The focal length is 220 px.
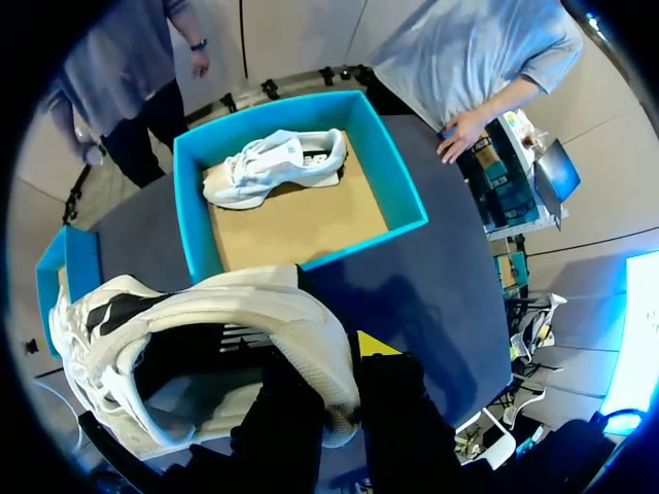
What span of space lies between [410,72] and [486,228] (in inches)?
51.29

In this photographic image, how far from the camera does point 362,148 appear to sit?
43.4 cm

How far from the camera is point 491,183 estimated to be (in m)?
1.12

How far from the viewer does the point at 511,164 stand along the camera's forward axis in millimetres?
947

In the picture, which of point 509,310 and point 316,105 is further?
point 509,310

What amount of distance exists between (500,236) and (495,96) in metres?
1.05

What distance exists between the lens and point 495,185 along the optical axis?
3.613 ft

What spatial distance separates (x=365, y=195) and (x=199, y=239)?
1.136ft

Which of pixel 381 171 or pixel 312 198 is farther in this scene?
pixel 312 198

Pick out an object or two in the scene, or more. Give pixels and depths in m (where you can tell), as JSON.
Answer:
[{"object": "held shoe", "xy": [207, 341]}, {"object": "heel collar", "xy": [335, 386], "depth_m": 0.067}]

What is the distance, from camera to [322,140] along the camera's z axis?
1.247ft

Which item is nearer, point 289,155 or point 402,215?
point 289,155

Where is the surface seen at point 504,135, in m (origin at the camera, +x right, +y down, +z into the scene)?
(0.978, -0.722, 0.907)

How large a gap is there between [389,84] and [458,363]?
2.752 ft

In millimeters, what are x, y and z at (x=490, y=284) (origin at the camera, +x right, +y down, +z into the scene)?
(430, 92, 528)

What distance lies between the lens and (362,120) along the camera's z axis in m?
0.39

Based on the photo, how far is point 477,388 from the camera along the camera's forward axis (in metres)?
0.48

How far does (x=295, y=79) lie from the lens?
1.33m
